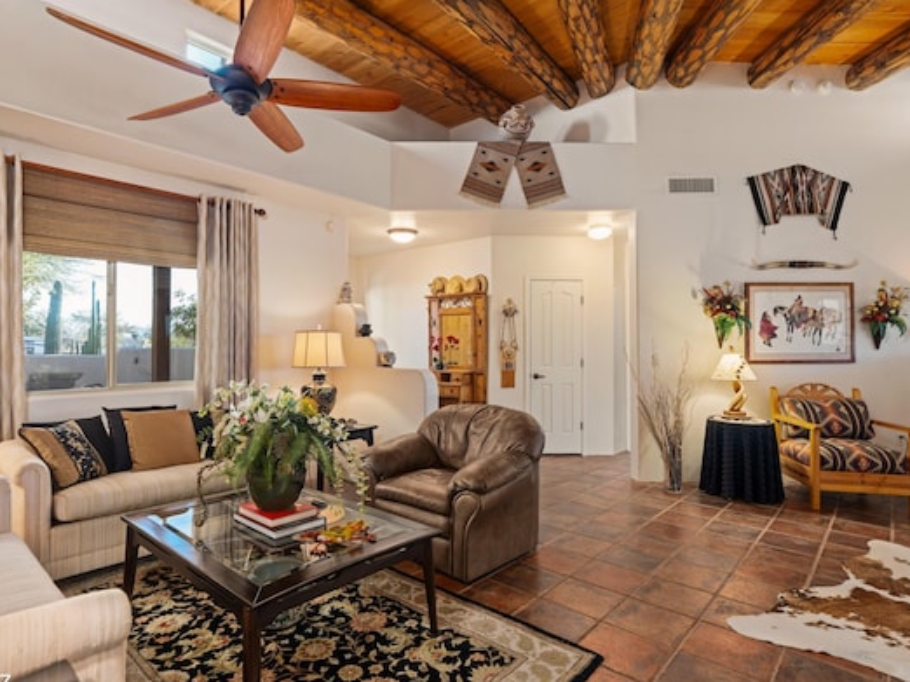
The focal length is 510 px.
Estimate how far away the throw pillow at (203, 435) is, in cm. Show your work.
Opposite edges: (200, 411), (210, 458)
Real span ≈ 35.6 cm
Apparent span = √((210 - 200)² + (458 - 411)²) = 48 px
Depth = focal length × real span / apparent span = 510 × 35.6 / 48 = 378.2 cm
